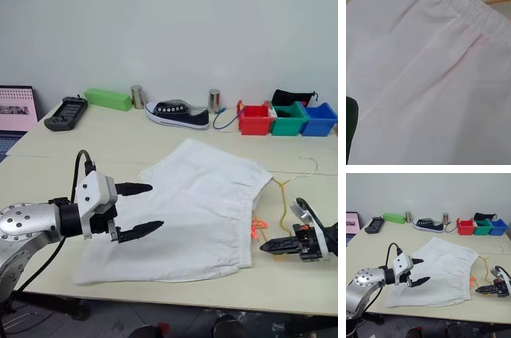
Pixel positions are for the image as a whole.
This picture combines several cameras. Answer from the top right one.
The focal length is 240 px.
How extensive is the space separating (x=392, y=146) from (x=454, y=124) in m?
0.066

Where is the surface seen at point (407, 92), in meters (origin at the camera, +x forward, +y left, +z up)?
(0.268, 0.025, -0.012)

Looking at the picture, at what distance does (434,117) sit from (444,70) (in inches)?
2.35

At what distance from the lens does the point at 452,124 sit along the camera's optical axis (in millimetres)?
238

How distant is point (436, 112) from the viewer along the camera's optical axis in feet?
0.816

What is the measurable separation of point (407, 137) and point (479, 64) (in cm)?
11.6

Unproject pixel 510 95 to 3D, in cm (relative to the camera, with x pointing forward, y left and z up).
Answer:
(24.3, -8.3, -1.3)

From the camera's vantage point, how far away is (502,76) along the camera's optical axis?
0.845 ft

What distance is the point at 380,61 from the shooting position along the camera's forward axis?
0.298 metres

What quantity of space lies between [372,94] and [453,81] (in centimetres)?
9.6

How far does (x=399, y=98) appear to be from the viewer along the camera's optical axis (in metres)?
0.266

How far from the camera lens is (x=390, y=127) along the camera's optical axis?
248 millimetres

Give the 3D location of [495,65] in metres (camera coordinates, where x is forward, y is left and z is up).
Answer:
(0.267, -0.075, 0.019)

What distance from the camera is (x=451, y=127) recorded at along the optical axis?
0.236 meters

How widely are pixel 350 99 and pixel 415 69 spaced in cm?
18.8

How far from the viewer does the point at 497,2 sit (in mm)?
351

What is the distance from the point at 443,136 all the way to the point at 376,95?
95 millimetres

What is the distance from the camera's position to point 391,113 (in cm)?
25.7
